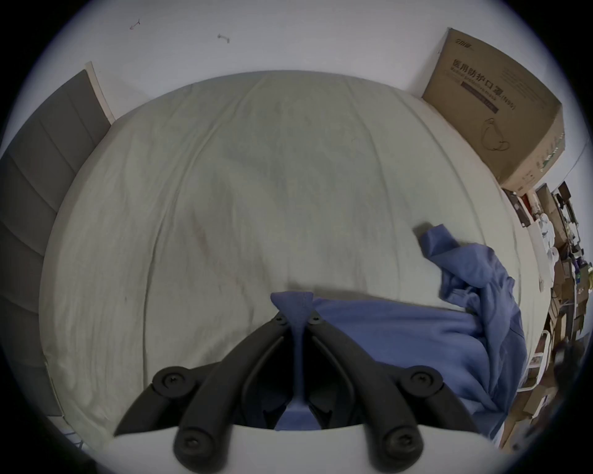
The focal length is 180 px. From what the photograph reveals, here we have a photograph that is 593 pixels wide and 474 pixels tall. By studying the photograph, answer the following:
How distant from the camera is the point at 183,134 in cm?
24.3

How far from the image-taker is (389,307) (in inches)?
5.64

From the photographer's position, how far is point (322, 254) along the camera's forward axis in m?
0.16

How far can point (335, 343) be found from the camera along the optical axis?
0.218ft

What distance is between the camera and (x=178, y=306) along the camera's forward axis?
0.13 metres

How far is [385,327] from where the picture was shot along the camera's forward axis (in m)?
0.13

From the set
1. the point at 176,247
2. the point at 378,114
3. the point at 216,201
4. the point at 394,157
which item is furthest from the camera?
the point at 378,114

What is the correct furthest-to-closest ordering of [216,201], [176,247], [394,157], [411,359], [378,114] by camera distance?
[378,114] → [394,157] → [216,201] → [176,247] → [411,359]

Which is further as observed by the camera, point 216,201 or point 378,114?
point 378,114

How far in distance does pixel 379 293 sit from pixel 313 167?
16.5 centimetres

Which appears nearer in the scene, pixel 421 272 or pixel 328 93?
pixel 421 272

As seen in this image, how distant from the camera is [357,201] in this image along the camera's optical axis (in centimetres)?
19.4

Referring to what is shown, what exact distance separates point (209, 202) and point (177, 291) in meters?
0.10

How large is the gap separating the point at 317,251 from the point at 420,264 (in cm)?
12.2

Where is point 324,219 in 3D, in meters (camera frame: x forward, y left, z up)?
(0.180, -0.029, 0.019)

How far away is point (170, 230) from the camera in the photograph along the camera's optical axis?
0.16 meters

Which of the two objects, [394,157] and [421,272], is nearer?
[421,272]

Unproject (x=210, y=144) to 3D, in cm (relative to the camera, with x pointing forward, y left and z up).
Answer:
(22.6, 13.2, 14.4)

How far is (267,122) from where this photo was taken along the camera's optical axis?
0.26 metres

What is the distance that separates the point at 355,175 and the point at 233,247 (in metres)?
0.17

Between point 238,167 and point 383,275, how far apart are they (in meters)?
0.21

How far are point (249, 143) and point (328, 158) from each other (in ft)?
0.38

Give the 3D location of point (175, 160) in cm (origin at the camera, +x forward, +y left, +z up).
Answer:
(21.1, 18.5, 12.0)
